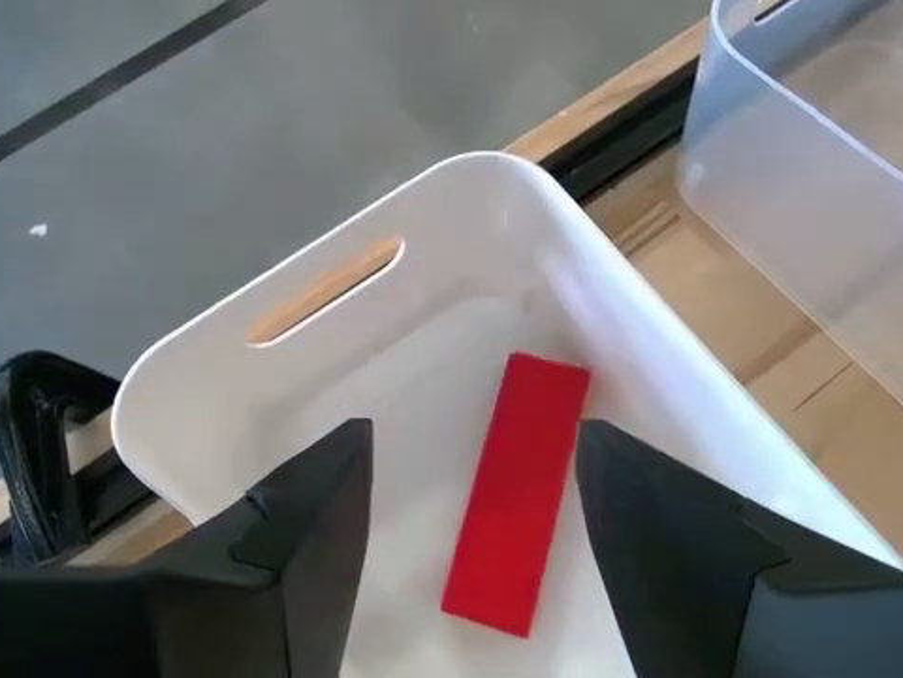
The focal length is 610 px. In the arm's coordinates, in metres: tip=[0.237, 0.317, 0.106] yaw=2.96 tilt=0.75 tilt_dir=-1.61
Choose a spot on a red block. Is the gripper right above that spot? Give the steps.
Red block: pixel (497, 565)
Going straight down, the gripper lands at: (501, 517)
Error right in the image ≈ -0.001 m
Error up in the image ≈ -0.014 m
Image right, in the arm's axes = (cos(yaw), sin(yaw)) = (cos(2.96), sin(2.96)) = (-0.984, 0.181)
Image up, in the arm's axes = (-sin(yaw), cos(yaw)) = (-0.181, -0.984)
Move = error right · image right + error up · image up = -0.001 · (-0.984, 0.181) + (-0.014) · (-0.181, -0.984) = (0.004, 0.014) m
Goal = tip + move = (0.237, 0.317) + (0.004, 0.014) = (0.241, 0.331) m
Distance to move = √(0.004² + 0.014²) = 0.015 m
Lined up (within 0.02 m)? 0.015 < 0.02, so yes
